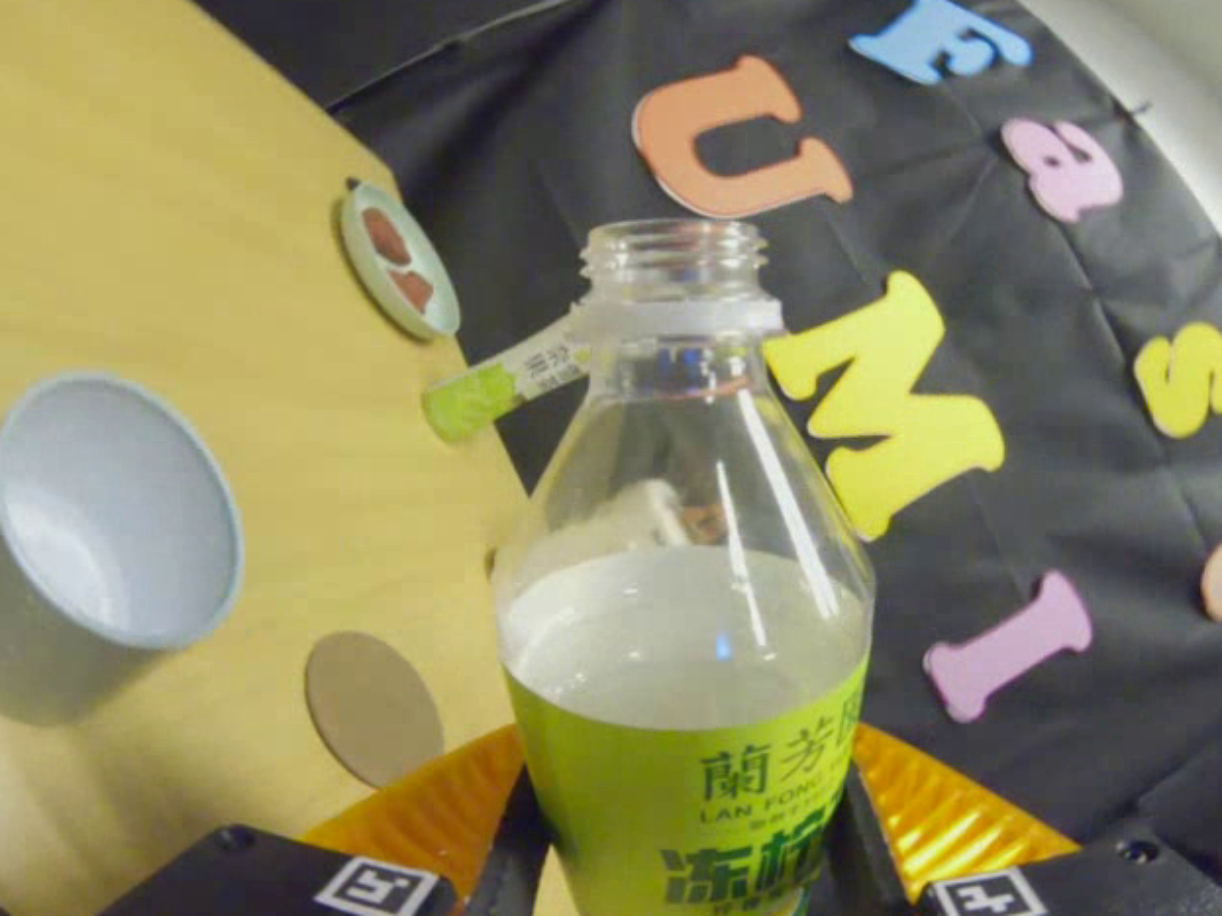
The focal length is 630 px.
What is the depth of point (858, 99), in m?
0.806
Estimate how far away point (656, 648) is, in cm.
8.5
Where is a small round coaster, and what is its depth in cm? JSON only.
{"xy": [375, 714], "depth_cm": 28.3}
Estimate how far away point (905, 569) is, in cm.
83.2
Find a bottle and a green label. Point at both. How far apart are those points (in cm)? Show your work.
Bottle: at (679, 571), depth ~ 8.7 cm
Green label: at (689, 813), depth ~ 8.7 cm
Offset in the image plane ~ 4.7 cm
Depth offset = 8.7 - 8.7 = 0.0 cm
Total distance = sqrt(offset in the image plane**2 + depth offset**2) = sqrt(4.7**2 + 0.0**2) = 4.7 cm
